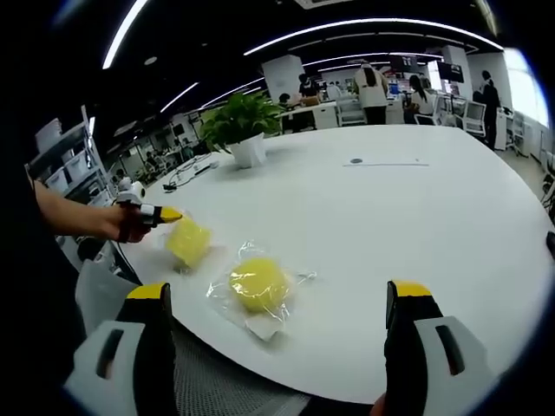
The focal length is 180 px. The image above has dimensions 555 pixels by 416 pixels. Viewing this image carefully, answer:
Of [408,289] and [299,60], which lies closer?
[408,289]

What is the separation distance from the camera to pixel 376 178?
0.436m

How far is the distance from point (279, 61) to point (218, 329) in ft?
20.693

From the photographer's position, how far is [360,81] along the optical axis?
1970 millimetres

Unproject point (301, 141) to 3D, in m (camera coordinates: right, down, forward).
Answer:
(0.121, -0.336, 0.933)

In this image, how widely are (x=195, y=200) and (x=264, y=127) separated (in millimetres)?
408

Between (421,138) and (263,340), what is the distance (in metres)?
0.899

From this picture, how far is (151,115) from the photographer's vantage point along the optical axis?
178.04 inches

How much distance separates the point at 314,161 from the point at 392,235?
1.407 feet

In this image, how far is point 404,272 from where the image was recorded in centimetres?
20.6

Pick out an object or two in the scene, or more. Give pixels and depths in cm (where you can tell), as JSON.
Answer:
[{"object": "potted plant", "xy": [238, 126], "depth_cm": 66.7}, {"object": "clear plastic wrapper", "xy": [260, 322]}, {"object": "squarer yellow block", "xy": [189, 242], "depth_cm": 34.3}, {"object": "white table", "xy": [416, 217], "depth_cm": 28.0}, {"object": "round yellow silicone block", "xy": [257, 283], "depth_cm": 23.3}]

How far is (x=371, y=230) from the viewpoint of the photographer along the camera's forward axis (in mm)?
298

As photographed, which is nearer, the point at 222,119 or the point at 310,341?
the point at 310,341

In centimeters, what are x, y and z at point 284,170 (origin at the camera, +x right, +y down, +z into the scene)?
(2.2, -12.3, 64.8)

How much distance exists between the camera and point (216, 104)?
5305mm

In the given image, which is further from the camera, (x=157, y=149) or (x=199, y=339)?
(x=157, y=149)

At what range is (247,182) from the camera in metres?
0.652

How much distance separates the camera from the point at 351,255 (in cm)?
27.0
